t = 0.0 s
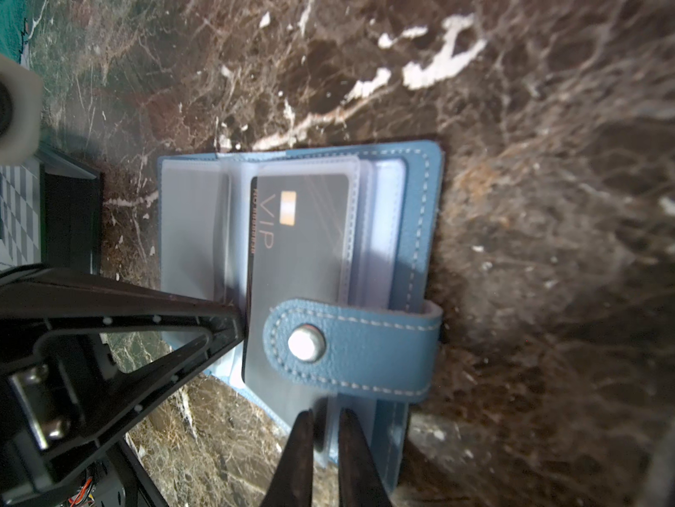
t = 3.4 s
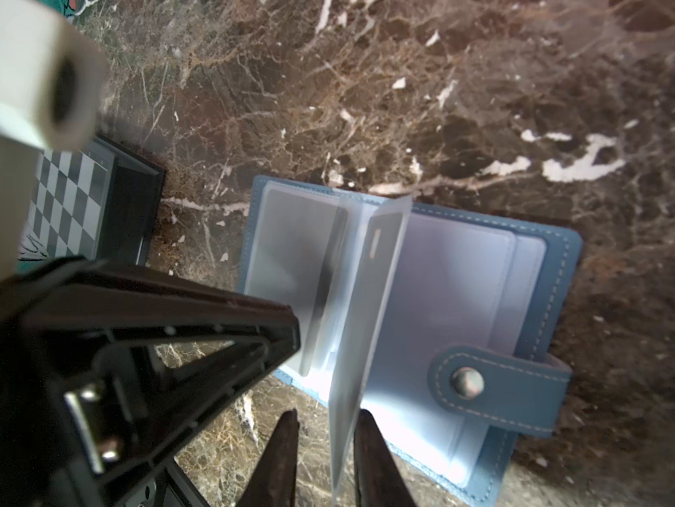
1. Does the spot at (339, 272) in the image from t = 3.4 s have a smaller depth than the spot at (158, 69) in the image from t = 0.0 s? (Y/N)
Y
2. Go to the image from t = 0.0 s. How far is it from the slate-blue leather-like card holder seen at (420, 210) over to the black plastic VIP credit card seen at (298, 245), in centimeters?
~4.2 cm
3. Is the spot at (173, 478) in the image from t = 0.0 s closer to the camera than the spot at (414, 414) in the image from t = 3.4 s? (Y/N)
N
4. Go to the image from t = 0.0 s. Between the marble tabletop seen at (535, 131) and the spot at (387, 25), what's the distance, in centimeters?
~5.3 cm
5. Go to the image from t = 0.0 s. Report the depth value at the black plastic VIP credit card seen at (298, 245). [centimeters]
~9.9 cm
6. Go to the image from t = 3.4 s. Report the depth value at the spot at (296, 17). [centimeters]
~17.2 cm
